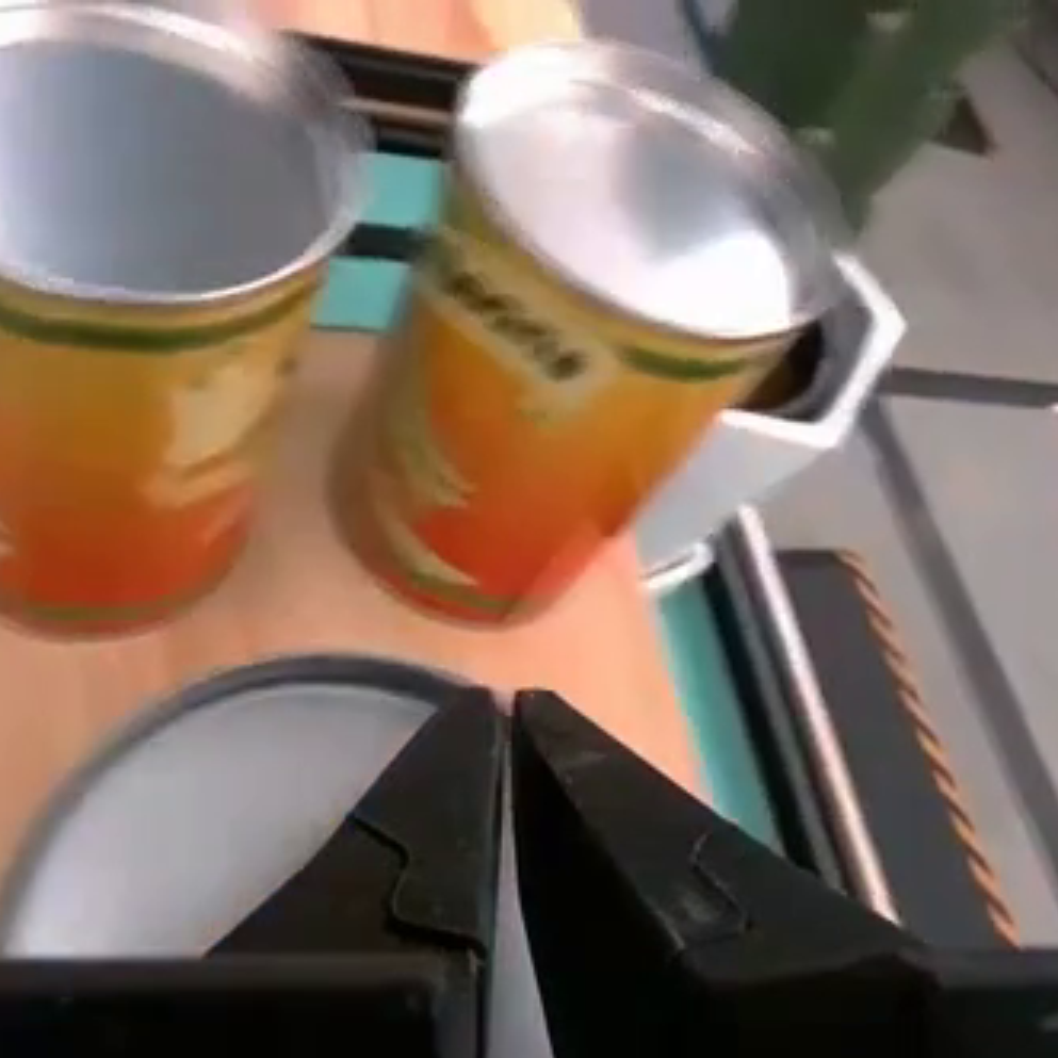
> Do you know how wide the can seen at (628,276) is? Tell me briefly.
The physical width of the can seen at (628,276) comes out to 5.8 centimeters.
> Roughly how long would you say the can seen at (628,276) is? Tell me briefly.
End to end, the can seen at (628,276) spans about 11.4 centimeters.
